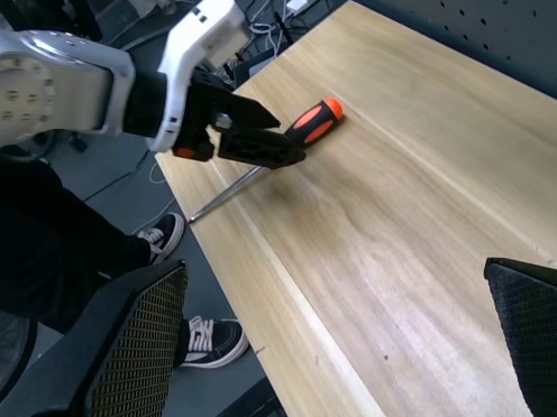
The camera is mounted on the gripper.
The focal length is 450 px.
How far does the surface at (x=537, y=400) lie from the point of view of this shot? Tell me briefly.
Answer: Somewhere near 3.2in.
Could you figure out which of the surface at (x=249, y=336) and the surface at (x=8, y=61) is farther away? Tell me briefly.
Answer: The surface at (x=249, y=336) is further.
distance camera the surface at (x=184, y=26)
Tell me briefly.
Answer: About 12.2in from the camera.
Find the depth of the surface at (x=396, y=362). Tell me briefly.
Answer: 10.5in.
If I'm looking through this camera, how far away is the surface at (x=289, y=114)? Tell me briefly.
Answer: The depth is 17.8in.
